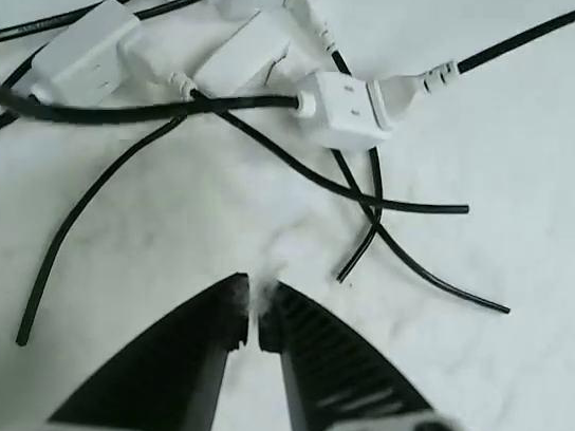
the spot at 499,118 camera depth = 25.4 centimetres
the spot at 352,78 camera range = 21.5 centimetres
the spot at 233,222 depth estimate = 22.3 centimetres
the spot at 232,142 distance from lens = 23.3 centimetres
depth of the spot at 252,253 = 22.0 centimetres
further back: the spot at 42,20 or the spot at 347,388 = the spot at 42,20
